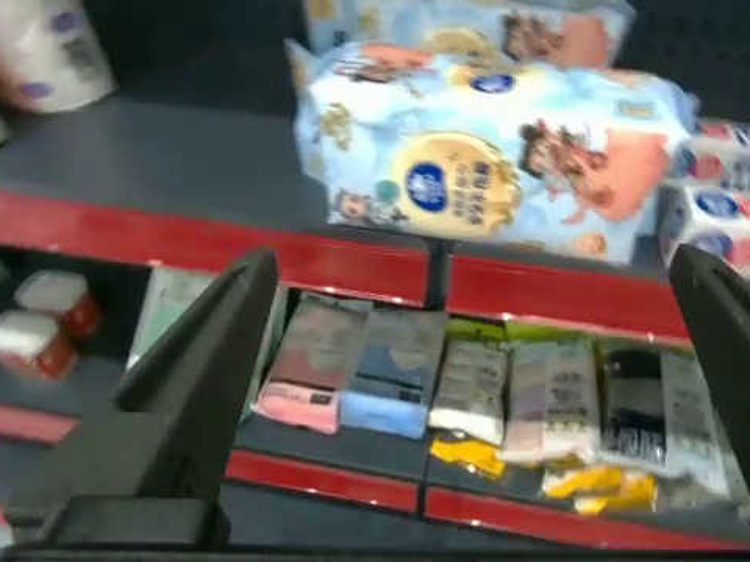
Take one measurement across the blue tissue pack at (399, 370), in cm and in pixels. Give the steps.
True size ≈ 10.9 cm
Edge pixels: (360, 362), (435, 378)
Size in pixels = sqrt((435 - 360)^2 + (378 - 362)^2) = 77 px
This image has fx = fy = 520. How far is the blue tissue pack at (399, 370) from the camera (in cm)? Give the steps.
Depth = focal length * true size / size in pixels = 520 * 10.9 / 77 = 73.6 cm
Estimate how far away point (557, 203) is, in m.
0.305
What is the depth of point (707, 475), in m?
0.580
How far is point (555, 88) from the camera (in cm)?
28.7
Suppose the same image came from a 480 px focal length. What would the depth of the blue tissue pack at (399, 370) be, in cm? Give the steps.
Depth = focal length * true size / size in pixels = 480 * 10.9 / 77 = 67.9 cm
